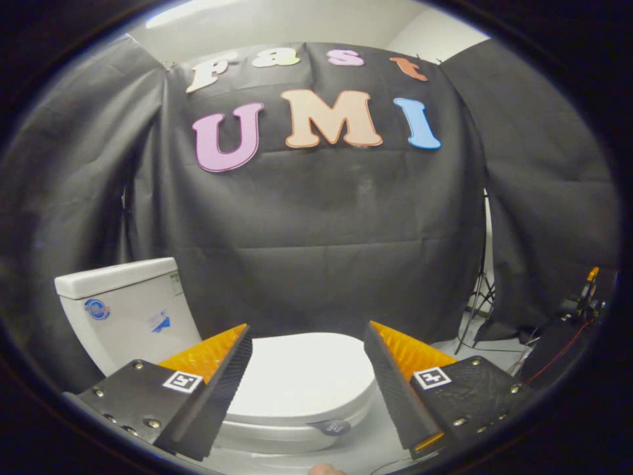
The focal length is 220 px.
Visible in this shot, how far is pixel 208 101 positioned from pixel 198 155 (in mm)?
344

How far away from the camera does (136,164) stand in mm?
628

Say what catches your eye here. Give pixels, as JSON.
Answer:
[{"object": "toilet bowl", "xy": [271, 436]}, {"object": "toilet lid", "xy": [304, 376]}, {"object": "small dark round tag", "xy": [334, 427]}, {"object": "red cable", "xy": [548, 365]}, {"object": "pale floor", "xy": [370, 448]}, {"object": "white tank", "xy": [126, 316]}]

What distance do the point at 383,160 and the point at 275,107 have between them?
0.485 m

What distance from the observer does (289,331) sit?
2.320 feet

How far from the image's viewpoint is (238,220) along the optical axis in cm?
71.4

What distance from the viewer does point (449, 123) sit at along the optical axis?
0.687 m

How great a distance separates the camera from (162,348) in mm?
318

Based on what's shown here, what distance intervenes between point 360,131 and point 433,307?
80.2cm

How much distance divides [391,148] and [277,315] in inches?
31.79

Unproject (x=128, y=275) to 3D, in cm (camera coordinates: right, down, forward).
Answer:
(-35.8, 7.9, 29.1)

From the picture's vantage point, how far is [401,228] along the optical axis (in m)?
0.692

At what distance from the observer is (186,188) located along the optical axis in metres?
0.724

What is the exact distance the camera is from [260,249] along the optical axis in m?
0.708

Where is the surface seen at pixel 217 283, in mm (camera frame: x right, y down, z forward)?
(-362, 191, 721)
